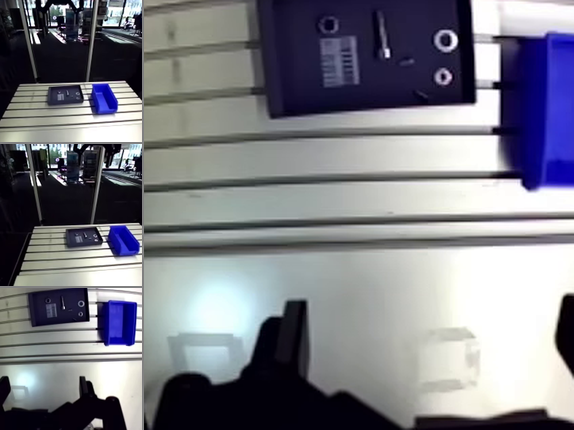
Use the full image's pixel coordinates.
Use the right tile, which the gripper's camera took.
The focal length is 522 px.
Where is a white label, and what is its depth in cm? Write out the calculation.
Pixel: (339, 54)
Opposite edges: (320, 63), (358, 59)
Size in pixels = √((358 − 320)² + (63 − 59)²) = 38 px
Physical size ≈ 3.8 cm
Depth = focal length × physical size ÷ size in pixels = 522 × 3.8 ÷ 38 = 52.2 cm
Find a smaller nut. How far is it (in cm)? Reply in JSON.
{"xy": [325, 21], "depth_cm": 48.0}
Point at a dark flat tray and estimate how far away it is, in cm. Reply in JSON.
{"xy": [293, 89], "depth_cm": 51.4}
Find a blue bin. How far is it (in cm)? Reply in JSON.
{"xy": [525, 111], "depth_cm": 51.3}
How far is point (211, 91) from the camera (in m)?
0.520
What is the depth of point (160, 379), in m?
0.652
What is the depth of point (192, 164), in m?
0.551
